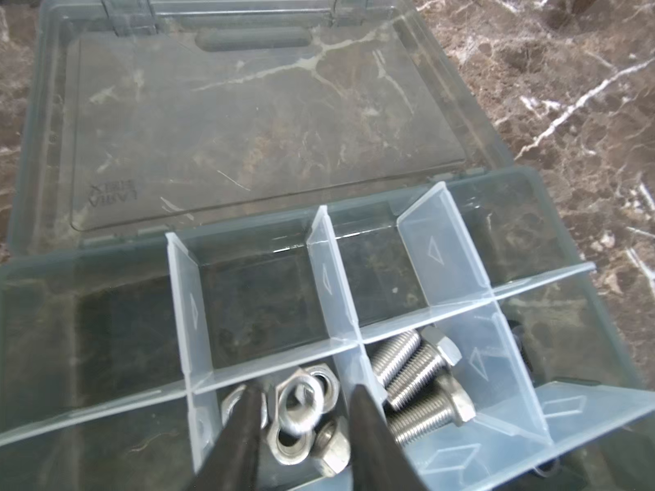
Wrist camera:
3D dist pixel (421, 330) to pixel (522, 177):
0.113 meters
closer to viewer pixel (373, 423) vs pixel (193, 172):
pixel (373, 423)
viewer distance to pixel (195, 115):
0.200 meters
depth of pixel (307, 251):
0.186 meters
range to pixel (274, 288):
0.175 meters
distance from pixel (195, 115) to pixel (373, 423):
0.216 meters
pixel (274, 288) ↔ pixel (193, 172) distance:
0.097 meters
